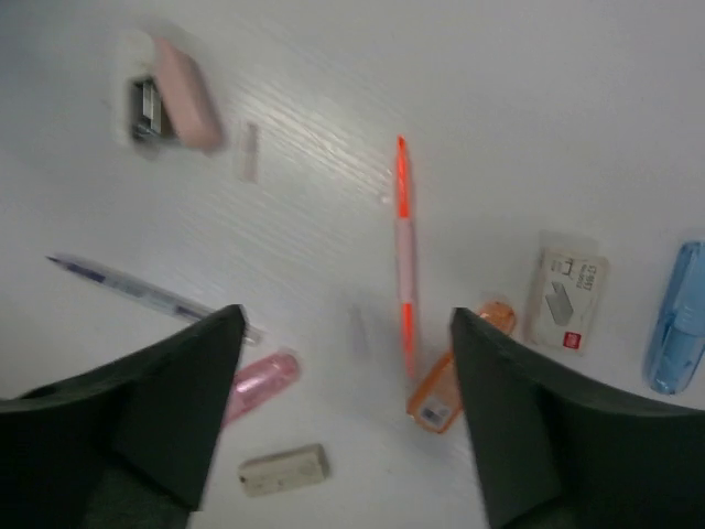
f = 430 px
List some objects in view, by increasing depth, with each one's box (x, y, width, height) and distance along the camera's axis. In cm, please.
1. white eraser: [527, 249, 81, 101]; 22.7 cm
2. pink highlighter: [153, 37, 71, 114]; 23.4 cm
3. red pen: [397, 136, 18, 243]; 24.6 cm
4. white eraser: [239, 444, 89, 53]; 26.6 cm
5. pink highlighter: [221, 349, 79, 79]; 26.7 cm
6. clear ballpoint pen: [46, 253, 216, 92]; 27.0 cm

